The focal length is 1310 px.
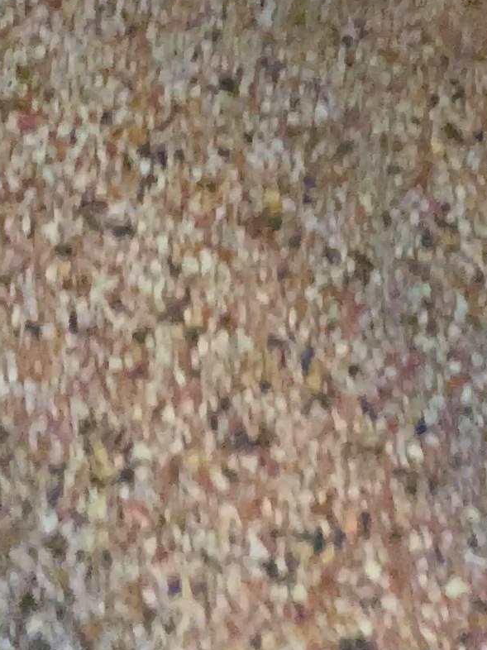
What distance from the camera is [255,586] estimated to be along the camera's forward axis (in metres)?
1.19

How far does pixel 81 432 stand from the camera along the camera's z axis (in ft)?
4.18

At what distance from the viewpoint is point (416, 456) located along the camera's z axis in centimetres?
123

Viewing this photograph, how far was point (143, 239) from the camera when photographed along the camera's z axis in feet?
4.45

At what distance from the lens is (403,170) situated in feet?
4.47

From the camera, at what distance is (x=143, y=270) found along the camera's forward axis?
4.40 ft

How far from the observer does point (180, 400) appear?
1.28 meters

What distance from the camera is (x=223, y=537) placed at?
1.22 m

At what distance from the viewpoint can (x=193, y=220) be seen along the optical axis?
53.5 inches
